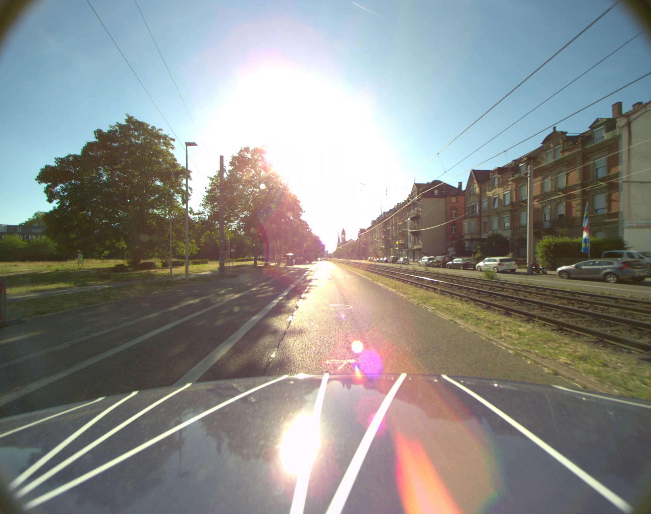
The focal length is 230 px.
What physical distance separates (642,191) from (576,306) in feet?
90.4

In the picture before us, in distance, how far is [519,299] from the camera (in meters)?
8.51

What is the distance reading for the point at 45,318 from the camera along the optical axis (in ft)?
20.6

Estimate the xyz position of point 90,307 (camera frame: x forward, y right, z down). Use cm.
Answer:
(764, -790, 159)

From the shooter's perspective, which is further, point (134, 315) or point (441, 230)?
point (441, 230)

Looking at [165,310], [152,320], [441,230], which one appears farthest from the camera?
[441,230]

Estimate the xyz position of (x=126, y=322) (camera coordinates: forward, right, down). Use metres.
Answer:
(6.16, -5.40, 1.70)

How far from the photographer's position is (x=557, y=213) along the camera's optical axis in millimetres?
27491

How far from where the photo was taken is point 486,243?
33.6 metres

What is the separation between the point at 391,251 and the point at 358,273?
2228 inches

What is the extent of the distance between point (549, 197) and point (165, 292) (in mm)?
40188

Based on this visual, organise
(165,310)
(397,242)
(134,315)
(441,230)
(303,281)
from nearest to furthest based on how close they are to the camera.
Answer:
(134,315) < (165,310) < (303,281) < (441,230) < (397,242)

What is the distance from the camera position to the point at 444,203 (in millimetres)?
51550

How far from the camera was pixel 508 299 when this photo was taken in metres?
7.83

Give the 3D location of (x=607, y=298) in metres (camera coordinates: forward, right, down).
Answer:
(8.27, 10.17, 1.41)

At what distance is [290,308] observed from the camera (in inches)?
299

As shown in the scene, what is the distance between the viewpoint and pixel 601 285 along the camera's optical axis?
1309 cm

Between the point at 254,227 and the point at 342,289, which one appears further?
the point at 254,227

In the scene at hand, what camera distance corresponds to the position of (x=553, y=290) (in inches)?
400

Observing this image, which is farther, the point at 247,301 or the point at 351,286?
the point at 351,286

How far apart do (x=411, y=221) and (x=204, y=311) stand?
192 feet

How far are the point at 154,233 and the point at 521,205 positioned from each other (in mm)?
46238

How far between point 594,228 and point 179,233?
43367 mm
